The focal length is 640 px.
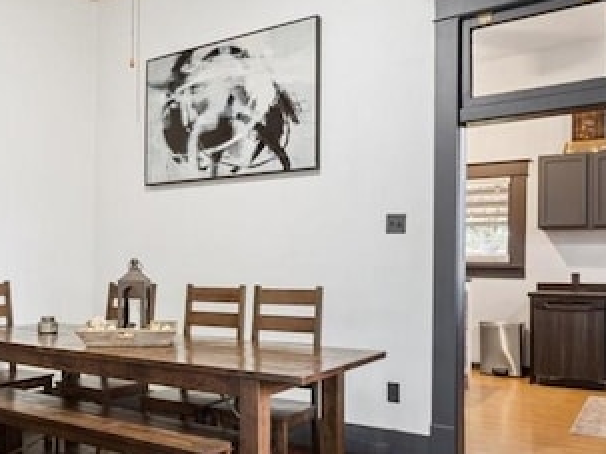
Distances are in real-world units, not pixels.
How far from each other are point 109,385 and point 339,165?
2.00 m

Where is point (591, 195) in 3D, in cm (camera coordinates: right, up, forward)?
(280, 30, 701)

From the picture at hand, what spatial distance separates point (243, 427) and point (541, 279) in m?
5.52

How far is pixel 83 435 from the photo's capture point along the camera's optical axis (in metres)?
2.72

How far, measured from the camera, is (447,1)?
13.0ft

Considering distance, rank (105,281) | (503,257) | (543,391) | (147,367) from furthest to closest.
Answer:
1. (503,257)
2. (543,391)
3. (105,281)
4. (147,367)

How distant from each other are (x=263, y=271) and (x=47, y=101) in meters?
2.23

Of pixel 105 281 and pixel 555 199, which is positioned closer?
pixel 105 281

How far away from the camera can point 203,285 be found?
4.73 m

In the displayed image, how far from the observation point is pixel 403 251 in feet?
13.1

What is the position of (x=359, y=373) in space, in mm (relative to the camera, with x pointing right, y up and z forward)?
(327, -914, 4072)

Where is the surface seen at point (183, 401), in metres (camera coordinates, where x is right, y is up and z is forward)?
(-0.65, -0.94, 3.37)

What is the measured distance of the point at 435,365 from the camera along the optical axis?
3849 millimetres

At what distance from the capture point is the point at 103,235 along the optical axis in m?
5.23

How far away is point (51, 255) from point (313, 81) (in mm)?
2422

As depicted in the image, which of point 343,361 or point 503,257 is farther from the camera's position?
point 503,257

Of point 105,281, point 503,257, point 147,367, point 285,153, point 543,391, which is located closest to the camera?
point 147,367

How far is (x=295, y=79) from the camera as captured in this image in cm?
440

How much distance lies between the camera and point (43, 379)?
154 inches

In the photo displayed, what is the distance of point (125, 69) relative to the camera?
17.1 feet

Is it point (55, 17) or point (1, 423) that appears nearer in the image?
point (1, 423)

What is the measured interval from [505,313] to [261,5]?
4528 mm

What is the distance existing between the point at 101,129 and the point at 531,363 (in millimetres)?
4792
